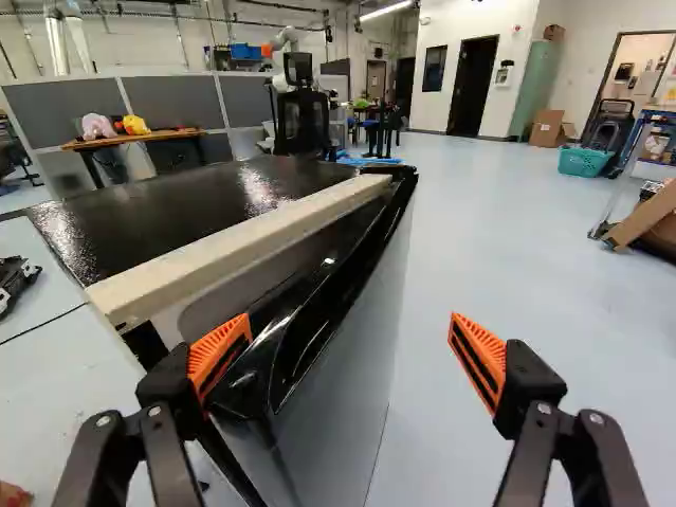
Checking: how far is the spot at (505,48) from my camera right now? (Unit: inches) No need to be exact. 212 in
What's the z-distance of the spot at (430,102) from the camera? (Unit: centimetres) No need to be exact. 711 cm
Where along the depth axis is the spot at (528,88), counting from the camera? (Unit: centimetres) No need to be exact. 537 cm
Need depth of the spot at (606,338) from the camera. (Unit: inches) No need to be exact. 42 in
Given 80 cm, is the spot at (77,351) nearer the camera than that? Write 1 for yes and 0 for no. 0
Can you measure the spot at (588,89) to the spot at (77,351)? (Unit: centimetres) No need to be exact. 850 cm
